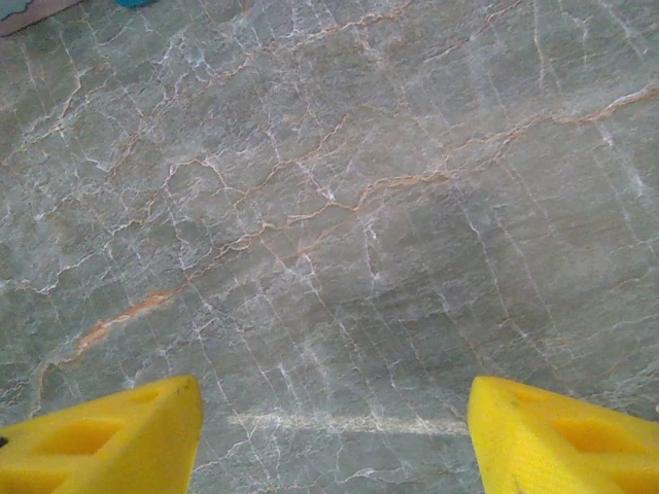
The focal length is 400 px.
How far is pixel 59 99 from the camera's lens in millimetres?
167

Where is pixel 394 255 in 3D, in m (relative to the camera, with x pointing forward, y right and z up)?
(0.131, 0.020, -0.004)

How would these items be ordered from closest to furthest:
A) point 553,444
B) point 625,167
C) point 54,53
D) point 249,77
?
point 553,444 < point 625,167 < point 249,77 < point 54,53

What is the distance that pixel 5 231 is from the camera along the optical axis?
178 mm

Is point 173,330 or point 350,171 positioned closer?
point 350,171

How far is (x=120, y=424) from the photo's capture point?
69 millimetres

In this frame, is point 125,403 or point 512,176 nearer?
point 125,403

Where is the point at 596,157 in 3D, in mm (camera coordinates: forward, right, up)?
(114, 75, 24)

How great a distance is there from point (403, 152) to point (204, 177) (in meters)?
0.073

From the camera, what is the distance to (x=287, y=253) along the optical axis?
0.463 ft

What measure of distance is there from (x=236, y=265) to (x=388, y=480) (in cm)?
9.1

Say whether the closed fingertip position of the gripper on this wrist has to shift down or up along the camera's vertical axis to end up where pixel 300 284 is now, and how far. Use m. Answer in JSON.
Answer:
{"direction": "up", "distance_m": 0.021}

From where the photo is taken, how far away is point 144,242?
6.20 inches

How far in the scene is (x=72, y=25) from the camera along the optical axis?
0.536 feet

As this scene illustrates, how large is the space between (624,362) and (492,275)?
0.043 meters

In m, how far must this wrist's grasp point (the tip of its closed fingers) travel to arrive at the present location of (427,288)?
0.050

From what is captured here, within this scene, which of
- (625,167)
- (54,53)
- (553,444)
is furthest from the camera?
(54,53)

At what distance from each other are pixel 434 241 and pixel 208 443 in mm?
114

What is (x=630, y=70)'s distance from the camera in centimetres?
11.1

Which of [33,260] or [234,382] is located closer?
[234,382]

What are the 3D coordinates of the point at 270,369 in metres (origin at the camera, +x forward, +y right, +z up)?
(0.145, -0.023, -0.046)

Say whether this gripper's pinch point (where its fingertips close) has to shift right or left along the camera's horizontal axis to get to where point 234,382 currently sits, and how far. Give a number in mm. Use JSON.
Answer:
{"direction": "left", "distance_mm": 37}

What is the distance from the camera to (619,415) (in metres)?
0.071

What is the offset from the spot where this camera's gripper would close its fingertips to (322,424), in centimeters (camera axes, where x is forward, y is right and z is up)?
(4.7, -0.4, -2.8)

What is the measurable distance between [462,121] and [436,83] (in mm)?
15

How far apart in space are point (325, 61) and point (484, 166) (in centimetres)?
6.3

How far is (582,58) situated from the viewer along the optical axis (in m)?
0.114
